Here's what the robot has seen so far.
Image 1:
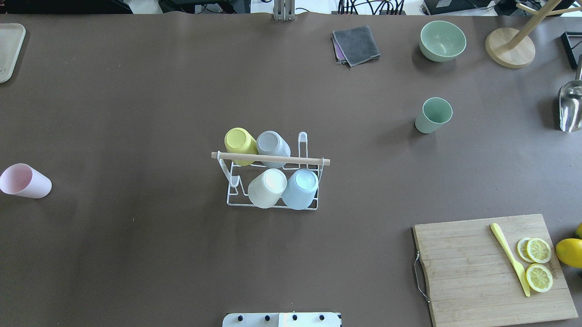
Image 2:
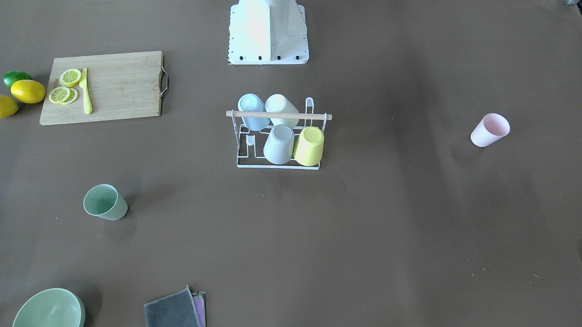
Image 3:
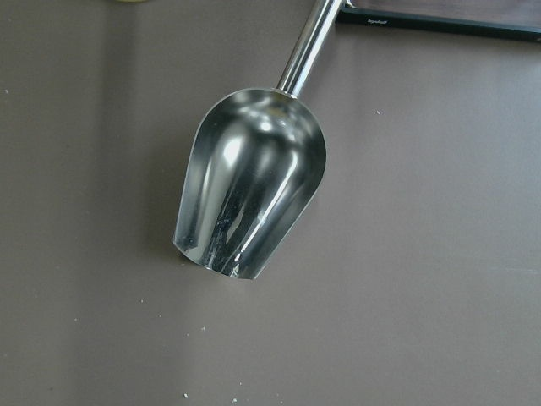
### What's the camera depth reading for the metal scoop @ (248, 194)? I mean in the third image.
Approximately 29.4 centimetres

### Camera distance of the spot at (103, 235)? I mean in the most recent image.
Approximately 31.4 centimetres

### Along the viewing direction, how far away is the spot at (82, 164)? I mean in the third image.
Approximately 31.4 centimetres

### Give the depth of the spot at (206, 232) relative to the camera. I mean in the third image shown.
Approximately 29.6 centimetres

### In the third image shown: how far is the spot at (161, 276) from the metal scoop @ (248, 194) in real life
Approximately 10.0 centimetres

